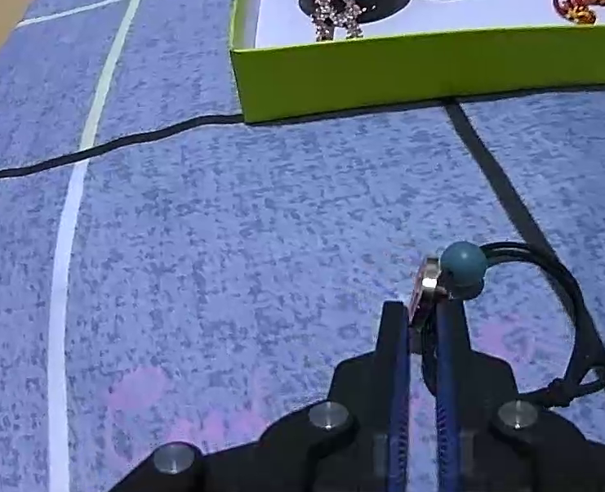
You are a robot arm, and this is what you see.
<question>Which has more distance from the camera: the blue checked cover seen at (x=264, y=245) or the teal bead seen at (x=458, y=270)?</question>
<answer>the blue checked cover</answer>
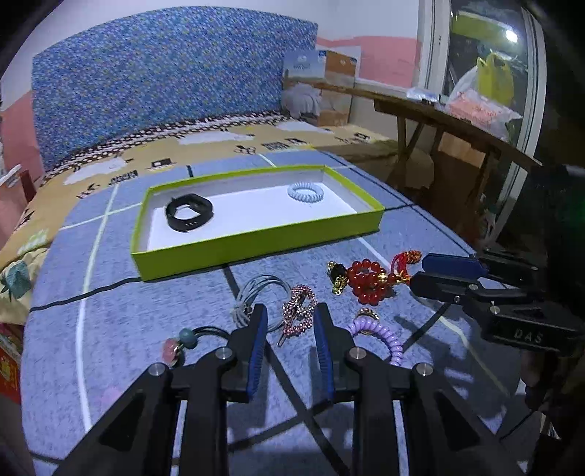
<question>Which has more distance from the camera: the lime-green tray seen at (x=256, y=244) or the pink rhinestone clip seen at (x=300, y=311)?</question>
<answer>the lime-green tray</answer>
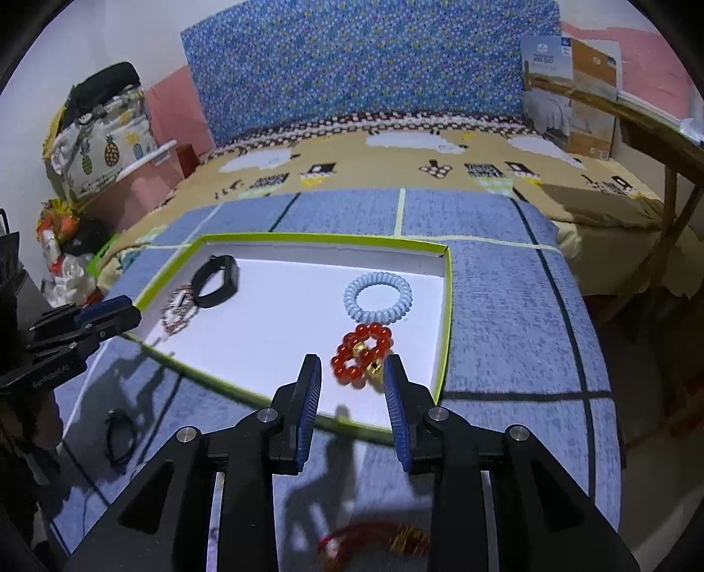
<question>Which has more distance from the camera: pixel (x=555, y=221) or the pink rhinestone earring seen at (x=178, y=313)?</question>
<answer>pixel (x=555, y=221)</answer>
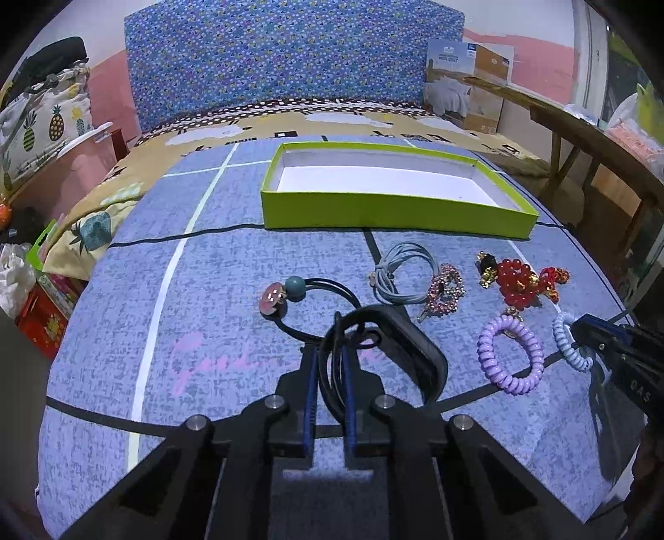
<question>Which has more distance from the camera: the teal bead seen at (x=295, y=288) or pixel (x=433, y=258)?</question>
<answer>pixel (x=433, y=258)</answer>
